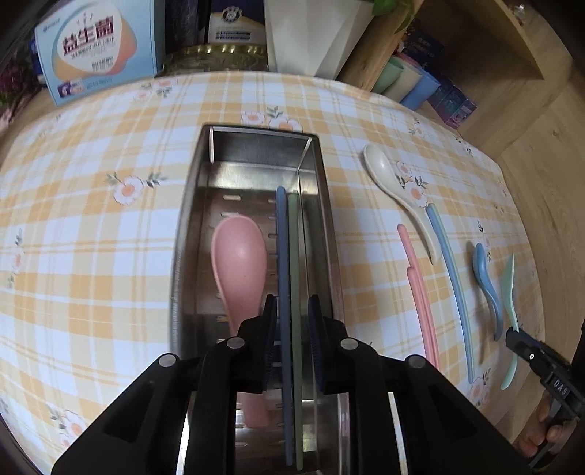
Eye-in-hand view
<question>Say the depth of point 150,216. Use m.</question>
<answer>0.156</answer>
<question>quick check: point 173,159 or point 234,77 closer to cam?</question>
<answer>point 173,159</answer>
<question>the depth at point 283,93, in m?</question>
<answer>0.255</answer>
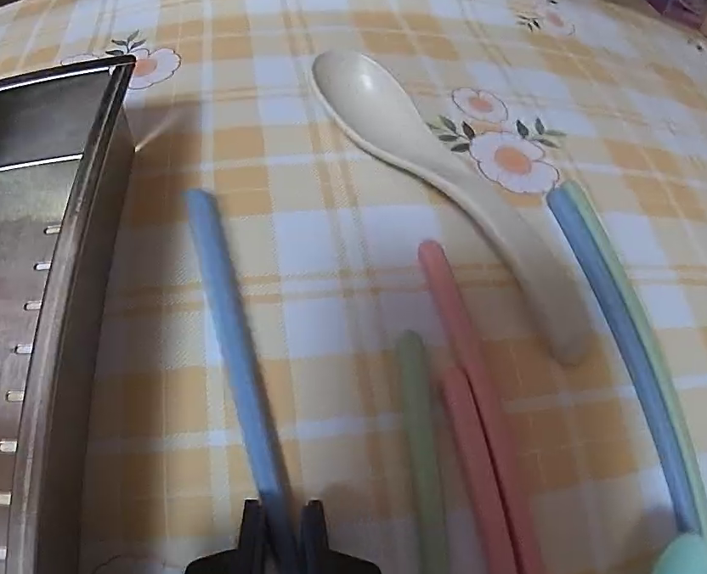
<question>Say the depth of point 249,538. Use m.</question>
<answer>0.094</answer>
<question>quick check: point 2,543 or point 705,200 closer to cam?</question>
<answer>point 2,543</answer>
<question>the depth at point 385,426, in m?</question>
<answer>0.140</answer>
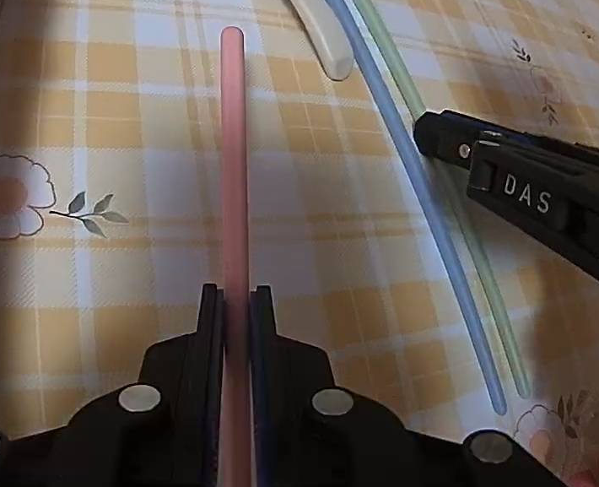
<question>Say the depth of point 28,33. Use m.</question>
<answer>0.167</answer>
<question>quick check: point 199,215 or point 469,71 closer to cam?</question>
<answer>point 199,215</answer>
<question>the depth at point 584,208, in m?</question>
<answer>0.115</answer>
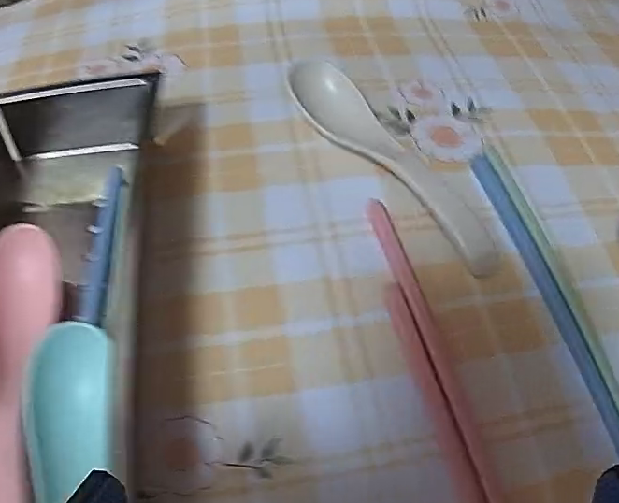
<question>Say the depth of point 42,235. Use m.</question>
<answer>0.225</answer>
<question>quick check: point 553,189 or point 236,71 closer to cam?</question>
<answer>point 553,189</answer>
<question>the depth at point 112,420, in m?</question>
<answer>0.162</answer>
